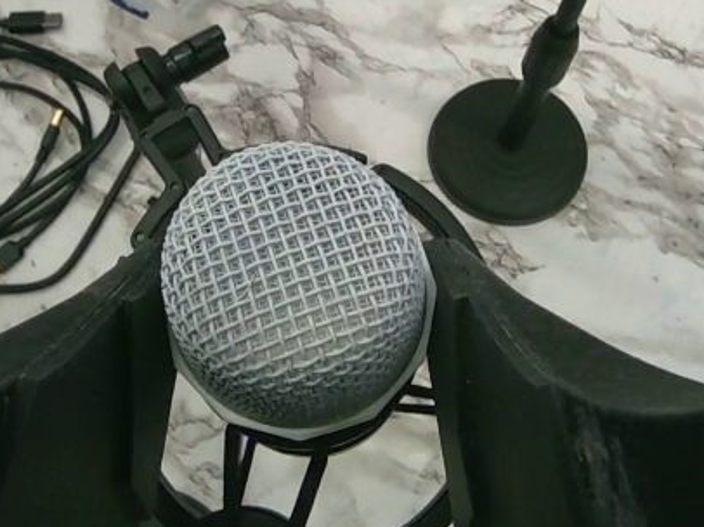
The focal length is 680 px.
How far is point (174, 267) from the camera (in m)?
0.108
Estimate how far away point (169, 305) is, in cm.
10.9
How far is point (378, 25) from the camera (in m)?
0.535
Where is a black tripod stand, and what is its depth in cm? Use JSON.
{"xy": [507, 141], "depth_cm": 46.0}
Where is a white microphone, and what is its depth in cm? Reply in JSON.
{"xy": [299, 288], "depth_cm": 9.9}
